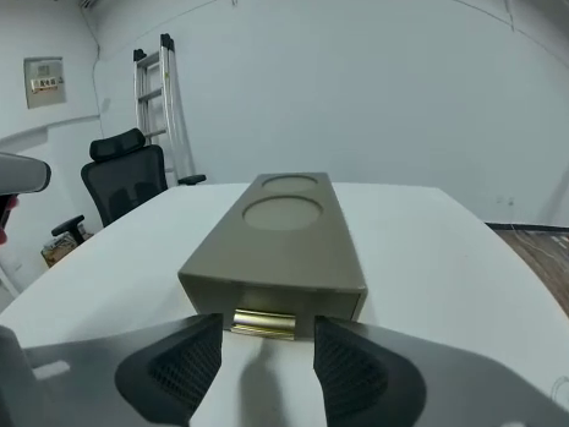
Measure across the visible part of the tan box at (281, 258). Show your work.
Actual size ≈ 13.0 cm
Opposite edges: (187, 294), (349, 233)
Size in pixels = sqrt((349 - 187)^2 + (294 - 233)^2) = 173 px
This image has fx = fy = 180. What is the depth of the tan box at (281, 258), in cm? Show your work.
Depth = focal length * actual size / size in pixels = 180 * 13.0 / 173 = 13.5 cm
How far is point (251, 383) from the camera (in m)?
0.106
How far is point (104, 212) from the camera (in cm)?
87.5
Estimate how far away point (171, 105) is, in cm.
139.5
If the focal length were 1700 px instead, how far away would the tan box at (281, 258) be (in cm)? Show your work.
Depth = focal length * actual size / size in pixels = 1700 * 13.0 / 173 = 127.7 cm
